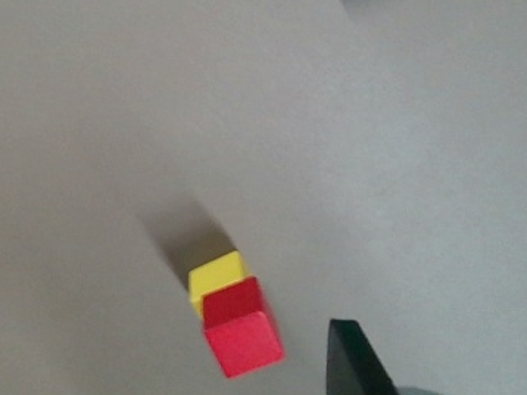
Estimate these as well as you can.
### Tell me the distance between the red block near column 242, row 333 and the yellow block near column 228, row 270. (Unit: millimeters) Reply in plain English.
The vector from the red block near column 242, row 333 to the yellow block near column 228, row 270 has a length of 74 mm.

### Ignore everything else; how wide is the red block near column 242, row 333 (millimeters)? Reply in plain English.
A gripper closing on the red block near column 242, row 333 needs an opening of about 52 mm.

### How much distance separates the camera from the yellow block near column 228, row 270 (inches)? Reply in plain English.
The yellow block near column 228, row 270 lies at roughly 19.6 in from the camera.

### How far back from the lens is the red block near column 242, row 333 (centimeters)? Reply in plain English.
The red block near column 242, row 333 has a depth from the camera of 43.0 cm.

